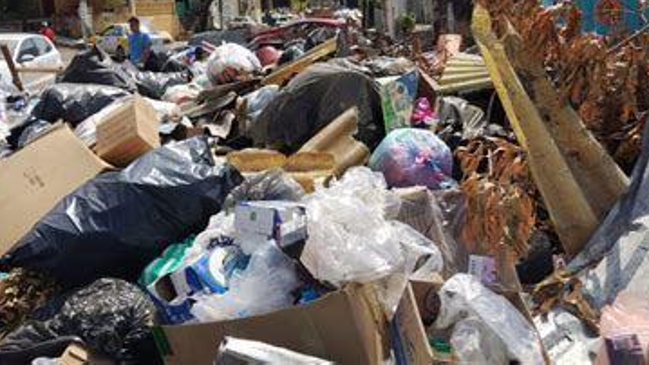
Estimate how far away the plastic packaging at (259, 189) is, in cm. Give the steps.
Opposite edges: (223, 204), (305, 192)
Physical size ≈ 34.2 cm
Size in pixels = sqrt((305 - 223)^2 + (204 - 192)^2) = 83 px
Focal length ≈ 710 px
Distance from the camera = focal length * physical size / size in pixels = 710 * 34.2 / 83 = 292.6 cm
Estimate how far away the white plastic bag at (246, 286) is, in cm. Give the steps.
Opposite edges: (199, 322), (284, 252)
Physical size ≈ 35.2 cm
Size in pixels = sqrt((284 - 199)^2 + (322 - 252)^2) = 110 px
Distance from the camera = focal length * physical size / size in pixels = 710 * 35.2 / 110 = 227.2 cm
